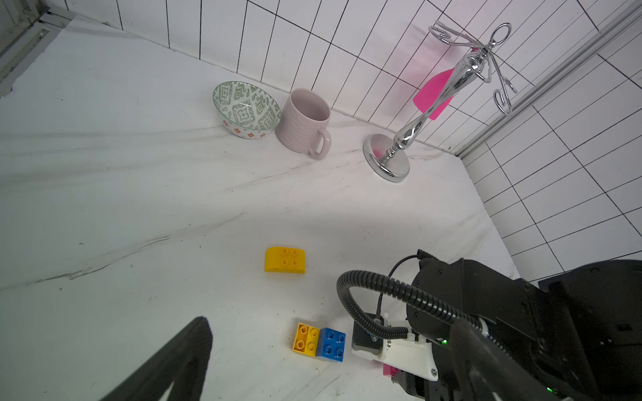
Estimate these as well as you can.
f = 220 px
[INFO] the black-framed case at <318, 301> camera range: No black-framed case visible.
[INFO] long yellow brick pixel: <285, 261>
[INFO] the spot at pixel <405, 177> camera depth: 0.626 m.
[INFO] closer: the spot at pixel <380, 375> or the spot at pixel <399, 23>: The spot at pixel <380, 375>.
